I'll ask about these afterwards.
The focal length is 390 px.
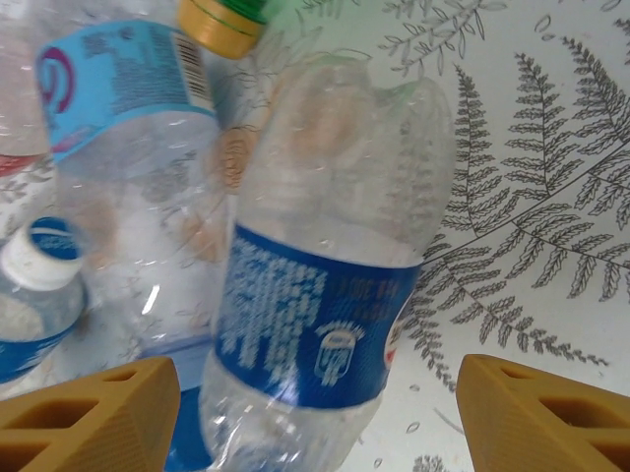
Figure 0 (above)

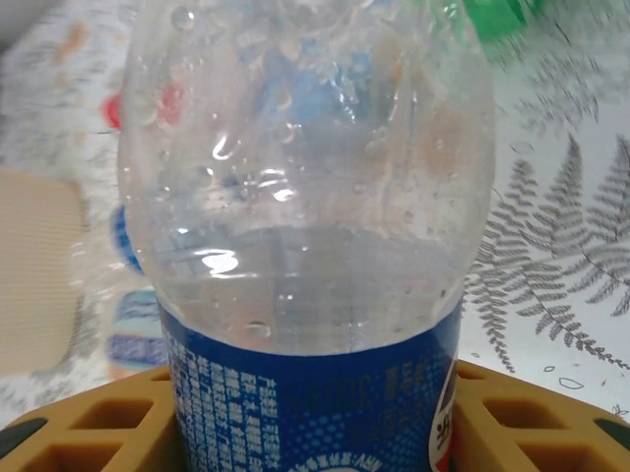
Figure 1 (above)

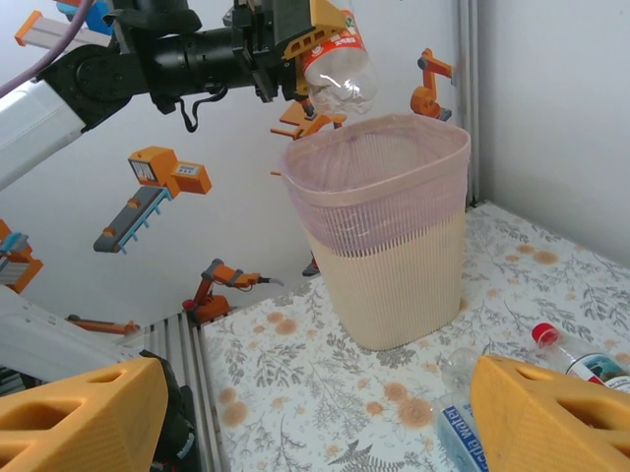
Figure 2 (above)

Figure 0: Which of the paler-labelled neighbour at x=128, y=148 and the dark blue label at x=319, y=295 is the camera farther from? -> the paler-labelled neighbour
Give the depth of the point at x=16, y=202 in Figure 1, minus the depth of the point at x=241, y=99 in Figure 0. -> 17.3 centimetres
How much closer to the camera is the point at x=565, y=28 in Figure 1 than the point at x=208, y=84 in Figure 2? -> 20.4 centimetres
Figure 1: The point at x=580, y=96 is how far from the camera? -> ~17.6 centimetres
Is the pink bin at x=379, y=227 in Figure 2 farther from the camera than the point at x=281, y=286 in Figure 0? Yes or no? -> yes
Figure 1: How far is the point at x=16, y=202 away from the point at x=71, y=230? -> ~5.0 centimetres
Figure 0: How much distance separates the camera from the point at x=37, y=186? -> ~23.8 centimetres
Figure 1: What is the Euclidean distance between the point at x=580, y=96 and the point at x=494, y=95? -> ~3.7 centimetres
